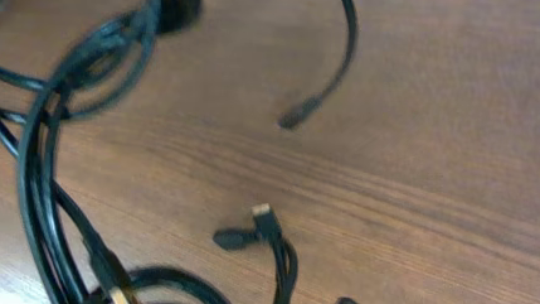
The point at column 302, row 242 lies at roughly 0.324 m from the camera.
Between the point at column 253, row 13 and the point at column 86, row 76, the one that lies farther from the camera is the point at column 253, row 13.
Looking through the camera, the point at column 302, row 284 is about 0.310 m away.
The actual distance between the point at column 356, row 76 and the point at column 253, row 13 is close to 0.141 m.
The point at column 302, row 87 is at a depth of 0.385 m.
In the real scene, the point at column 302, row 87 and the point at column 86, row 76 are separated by 0.261 m, point to point.
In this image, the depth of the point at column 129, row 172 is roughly 0.404 m.
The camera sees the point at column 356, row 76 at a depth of 0.374 m.
